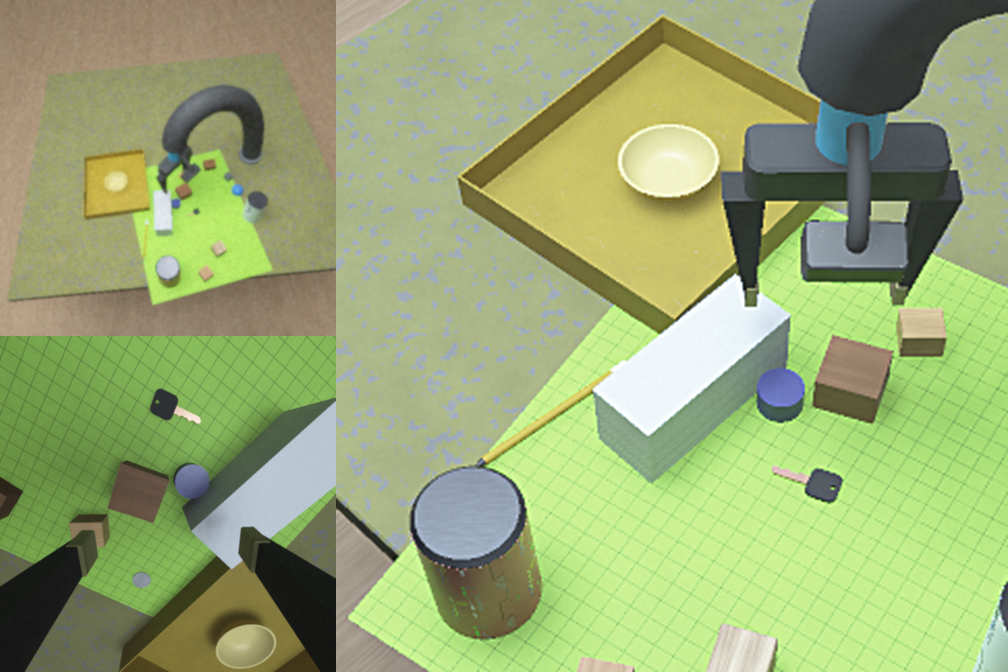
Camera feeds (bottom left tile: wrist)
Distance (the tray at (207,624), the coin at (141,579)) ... 12 cm
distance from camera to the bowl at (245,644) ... 28 cm
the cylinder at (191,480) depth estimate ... 19 cm
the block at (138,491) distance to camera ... 18 cm
